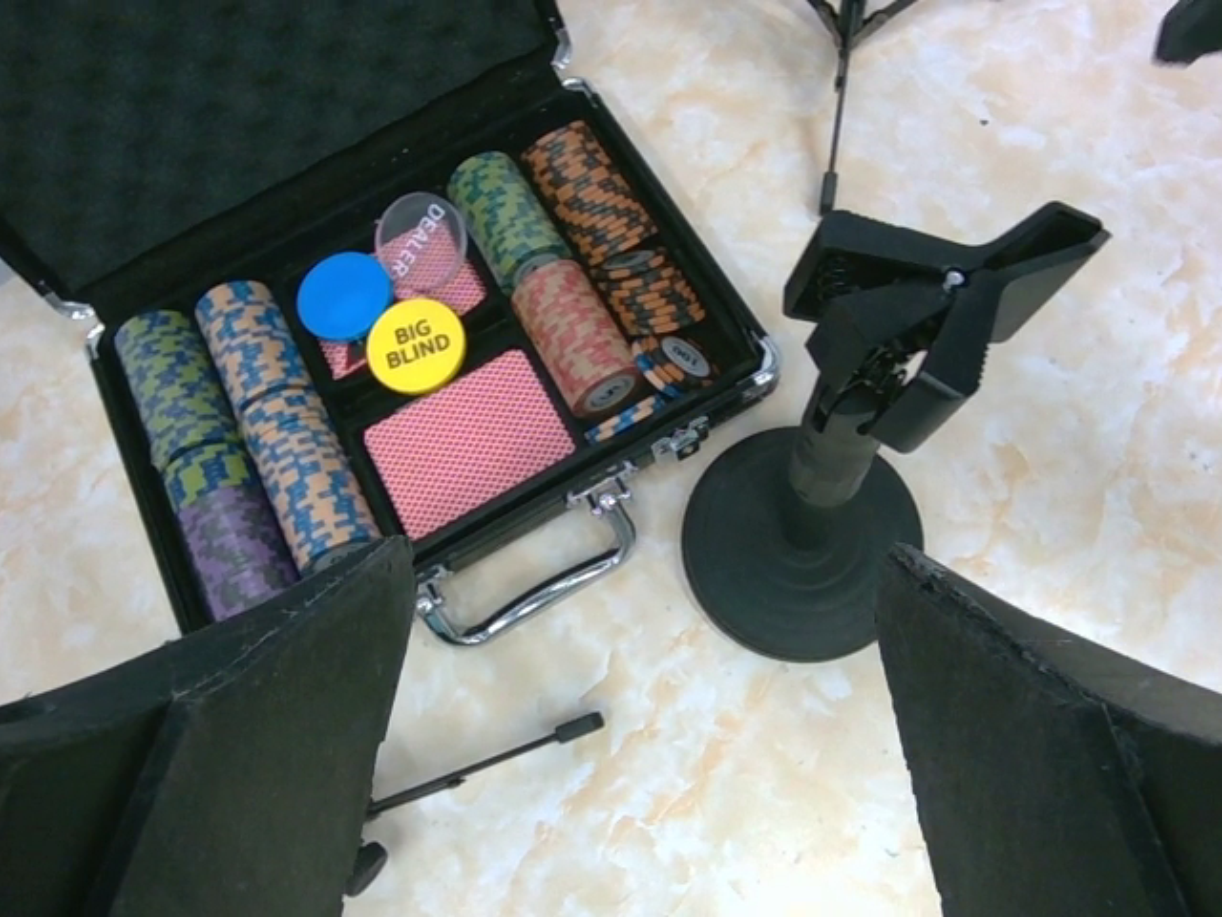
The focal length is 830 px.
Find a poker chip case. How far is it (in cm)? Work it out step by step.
Location: (168, 148)
Endpoints: (93, 365), (567, 47)
Apparent size = sqrt((567 - 93)^2 + (365 - 47)^2) = 571 px
Actual size ≈ 29.6 cm
Depth = focal length * actual size / apparent size = 830 * 29.6 / 571 = 43.0 cm
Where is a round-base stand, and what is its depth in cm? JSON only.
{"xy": [781, 558], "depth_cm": 37.0}
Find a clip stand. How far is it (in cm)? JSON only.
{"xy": [923, 329], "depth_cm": 17.7}
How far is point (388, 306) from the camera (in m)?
0.426
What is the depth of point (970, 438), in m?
0.395
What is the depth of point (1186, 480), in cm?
37.8
